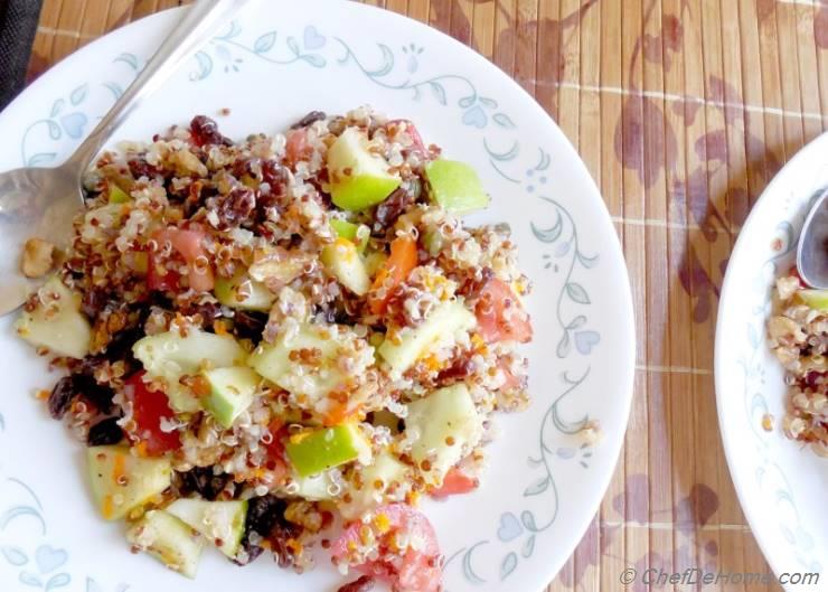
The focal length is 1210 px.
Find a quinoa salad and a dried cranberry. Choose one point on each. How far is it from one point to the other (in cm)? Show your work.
Quinoa salad: pixel (801, 358), depth ≈ 41.5 cm
Dried cranberry: pixel (204, 482), depth ≈ 36.1 cm
Difference across the image ≈ 19.8 cm
Depth difference = 41.5 - 36.1 = 5.4 cm
Total distance = √(difference across the image² + depth difference²) = √(19.8² + 5.4²) = 20.5 cm
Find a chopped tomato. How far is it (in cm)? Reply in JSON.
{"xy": [151, 416], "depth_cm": 35.6}
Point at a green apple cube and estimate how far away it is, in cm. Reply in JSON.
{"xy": [186, 360], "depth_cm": 34.9}
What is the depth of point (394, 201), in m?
0.370
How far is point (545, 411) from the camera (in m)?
0.382
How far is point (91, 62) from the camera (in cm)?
38.9
